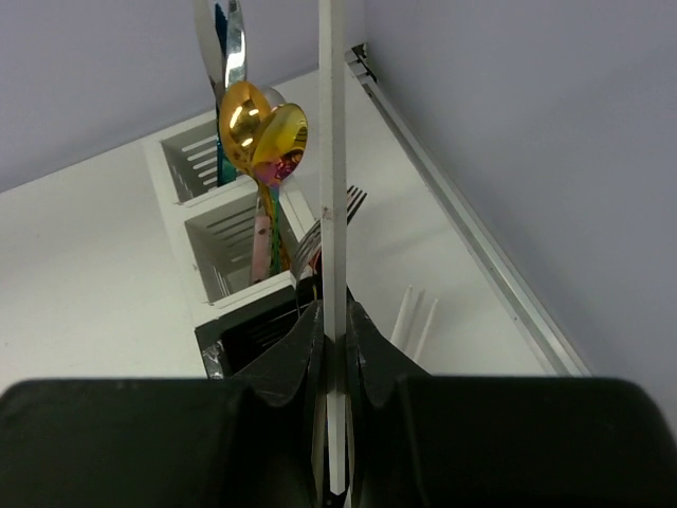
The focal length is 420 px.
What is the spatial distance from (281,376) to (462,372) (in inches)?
12.88

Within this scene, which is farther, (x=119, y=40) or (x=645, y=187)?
(x=119, y=40)

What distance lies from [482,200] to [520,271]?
0.087 metres

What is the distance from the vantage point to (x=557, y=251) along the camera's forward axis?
1.225 ft

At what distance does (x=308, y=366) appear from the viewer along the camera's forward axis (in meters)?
0.085

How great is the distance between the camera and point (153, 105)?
541mm

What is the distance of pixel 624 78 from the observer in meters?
0.244

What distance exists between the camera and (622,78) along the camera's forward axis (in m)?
0.246

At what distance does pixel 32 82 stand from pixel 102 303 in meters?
0.259

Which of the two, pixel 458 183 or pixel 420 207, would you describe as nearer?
pixel 420 207

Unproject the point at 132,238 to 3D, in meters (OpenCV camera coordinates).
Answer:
(-0.232, -0.016, 0.476)

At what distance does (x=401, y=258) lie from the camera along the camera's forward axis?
0.427 metres

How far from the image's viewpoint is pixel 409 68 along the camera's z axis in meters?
0.495

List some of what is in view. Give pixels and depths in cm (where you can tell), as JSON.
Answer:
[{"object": "gold spoon", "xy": [262, 129], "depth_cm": 27.0}, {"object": "white container", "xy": [201, 212], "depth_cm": 32.0}, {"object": "thin pale stick", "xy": [333, 160]}, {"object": "silver spoon", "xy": [274, 95], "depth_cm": 30.7}, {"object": "silver fork", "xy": [317, 229]}, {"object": "black slatted container", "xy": [250, 329], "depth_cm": 28.8}]

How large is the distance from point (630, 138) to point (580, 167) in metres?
0.051

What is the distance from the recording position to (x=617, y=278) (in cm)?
31.8

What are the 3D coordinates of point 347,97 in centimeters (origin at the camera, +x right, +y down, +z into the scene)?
(1.6, -19.9, 53.7)

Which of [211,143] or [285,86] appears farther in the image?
[285,86]
